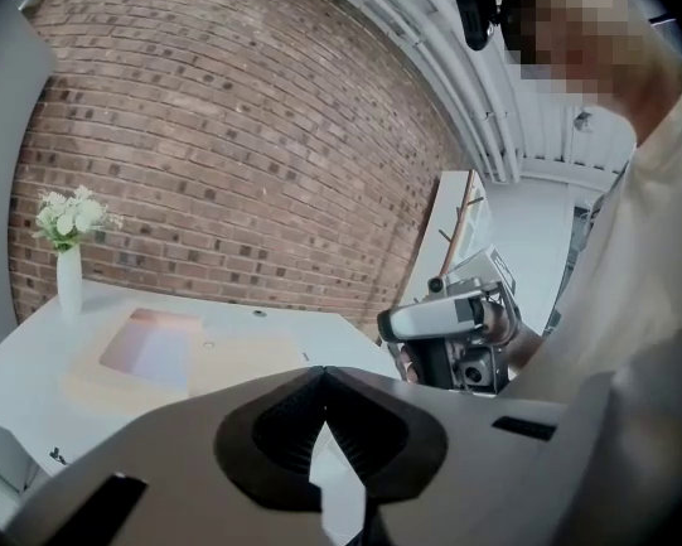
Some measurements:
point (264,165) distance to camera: 65.6 cm
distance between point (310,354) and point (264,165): 72.8 cm
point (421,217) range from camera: 137.6 cm
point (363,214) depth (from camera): 103.2 cm
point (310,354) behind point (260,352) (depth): 8.8 cm
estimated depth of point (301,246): 86.8 cm
